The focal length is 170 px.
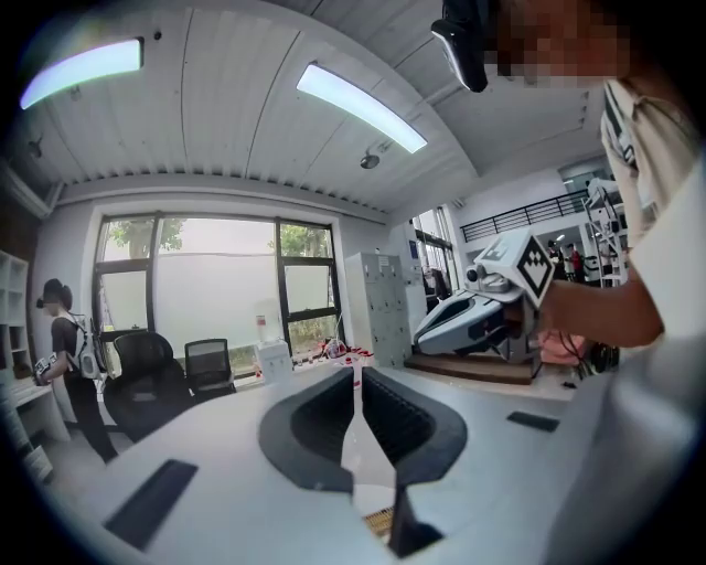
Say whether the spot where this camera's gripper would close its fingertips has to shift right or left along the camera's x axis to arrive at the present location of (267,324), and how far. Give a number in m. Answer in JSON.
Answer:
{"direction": "left", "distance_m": 0.925}

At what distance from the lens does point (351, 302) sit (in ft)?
8.26

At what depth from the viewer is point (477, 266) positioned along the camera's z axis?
0.620 feet

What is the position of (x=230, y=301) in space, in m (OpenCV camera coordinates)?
(-1.634, 0.248, 1.876)

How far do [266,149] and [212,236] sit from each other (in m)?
1.34

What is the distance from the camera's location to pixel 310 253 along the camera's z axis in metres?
2.65

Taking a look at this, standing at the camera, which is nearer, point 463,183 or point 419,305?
point 463,183

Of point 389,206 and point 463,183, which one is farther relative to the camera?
point 389,206

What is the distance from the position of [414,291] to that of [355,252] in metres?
1.24

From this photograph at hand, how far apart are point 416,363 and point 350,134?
10.266ft

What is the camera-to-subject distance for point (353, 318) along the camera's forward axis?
249.6 centimetres

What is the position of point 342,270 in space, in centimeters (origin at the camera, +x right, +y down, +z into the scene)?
(-19.3, -19.5, 266.7)

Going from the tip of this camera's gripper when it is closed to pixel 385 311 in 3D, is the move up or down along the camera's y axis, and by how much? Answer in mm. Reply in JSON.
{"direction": "down", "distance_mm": 376}

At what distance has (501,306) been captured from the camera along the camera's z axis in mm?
141

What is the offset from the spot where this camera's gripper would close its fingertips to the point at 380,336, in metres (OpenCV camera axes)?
(0.360, 0.711, 2.194)

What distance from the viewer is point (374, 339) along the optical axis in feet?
7.35

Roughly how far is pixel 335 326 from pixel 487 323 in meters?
2.69

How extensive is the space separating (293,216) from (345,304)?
1.61m

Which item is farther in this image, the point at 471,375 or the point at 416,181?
the point at 416,181

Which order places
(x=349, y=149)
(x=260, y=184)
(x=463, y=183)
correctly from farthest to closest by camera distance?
(x=463, y=183) > (x=260, y=184) > (x=349, y=149)

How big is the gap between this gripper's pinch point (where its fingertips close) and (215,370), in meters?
2.01

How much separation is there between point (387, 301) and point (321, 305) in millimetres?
1058

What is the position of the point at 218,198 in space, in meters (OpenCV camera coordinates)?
(-1.696, -1.066, 1.601)

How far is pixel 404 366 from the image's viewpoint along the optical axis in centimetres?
248.9

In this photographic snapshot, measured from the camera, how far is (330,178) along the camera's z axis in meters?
2.09

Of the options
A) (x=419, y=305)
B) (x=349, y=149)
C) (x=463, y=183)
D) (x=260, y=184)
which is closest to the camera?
(x=349, y=149)

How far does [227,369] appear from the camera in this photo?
1.33 meters
